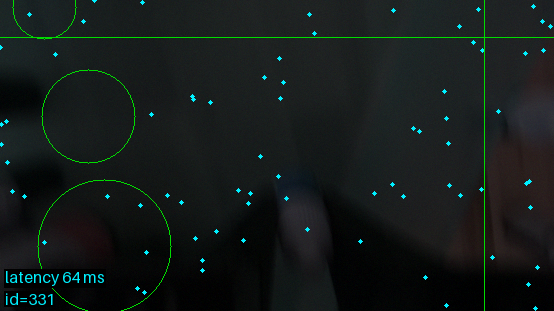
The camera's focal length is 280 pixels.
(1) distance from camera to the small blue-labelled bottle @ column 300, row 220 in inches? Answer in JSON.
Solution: {"answer_in": 3.2}
